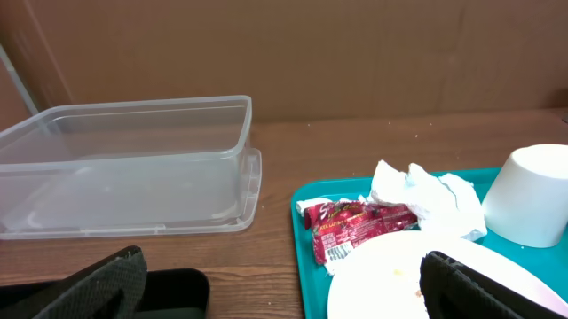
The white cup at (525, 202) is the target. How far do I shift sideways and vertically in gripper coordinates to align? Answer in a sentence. To line the gripper up with the white cup at (525, 202) in its own frame, it should move 237 millimeters right and 89 millimeters down.
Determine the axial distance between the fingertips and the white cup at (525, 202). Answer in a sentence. Along where the gripper points, the separation between its tips and the white cup at (525, 202) is 165 millimeters.
